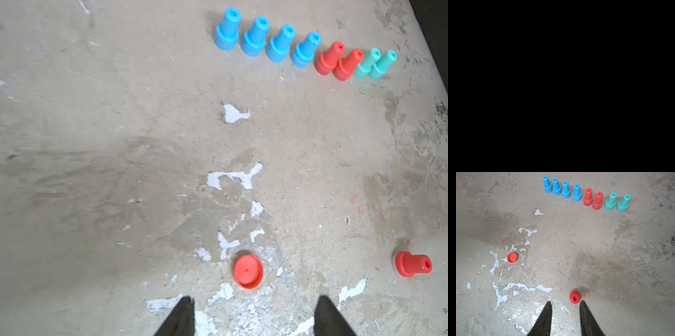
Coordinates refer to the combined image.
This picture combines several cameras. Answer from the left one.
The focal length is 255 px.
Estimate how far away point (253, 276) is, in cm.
22.8
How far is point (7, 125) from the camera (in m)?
0.192
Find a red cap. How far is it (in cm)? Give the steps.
Location: (248, 271)
Edges: (234, 276), (262, 268)
Size in pixels = sqrt((262 - 234)^2 + (276 - 268)^2) = 29 px
Real size: about 2.7 cm
Distance = focal length * real size / size in pixels = 255 * 2.7 / 29 = 23.7 cm
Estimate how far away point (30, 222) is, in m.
0.181
